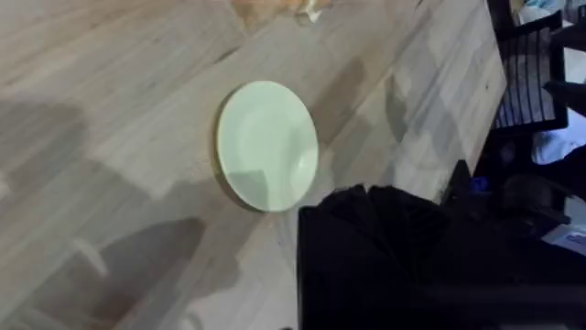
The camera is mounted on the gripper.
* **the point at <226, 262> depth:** 10.6 in.
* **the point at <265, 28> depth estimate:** 12.1 in.
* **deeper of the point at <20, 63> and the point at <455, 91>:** The point at <455, 91>.
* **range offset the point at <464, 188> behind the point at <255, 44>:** 12.1 in.
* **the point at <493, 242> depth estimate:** 5.4 in.
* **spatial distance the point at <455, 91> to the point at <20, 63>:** 25.2 in.
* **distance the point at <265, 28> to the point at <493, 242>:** 10.1 in.
